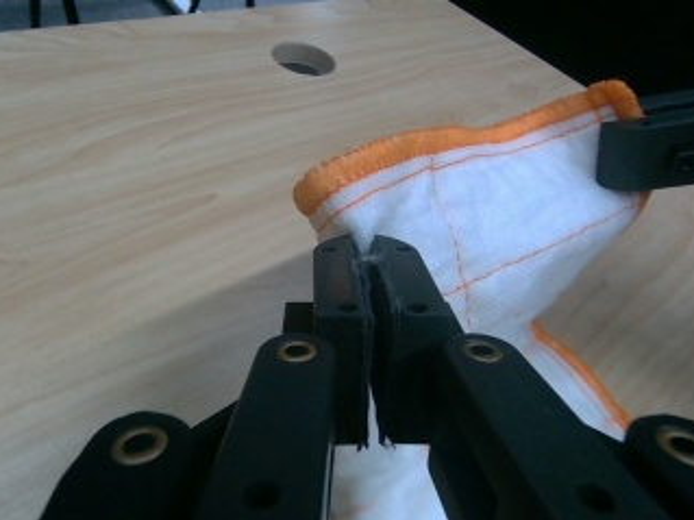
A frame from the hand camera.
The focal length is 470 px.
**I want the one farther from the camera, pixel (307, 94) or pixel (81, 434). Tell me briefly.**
Pixel (307, 94).

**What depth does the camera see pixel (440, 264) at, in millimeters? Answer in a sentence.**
I'd say 121 millimeters.

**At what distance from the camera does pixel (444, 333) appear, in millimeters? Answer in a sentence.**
It's roughly 77 millimeters from the lens.

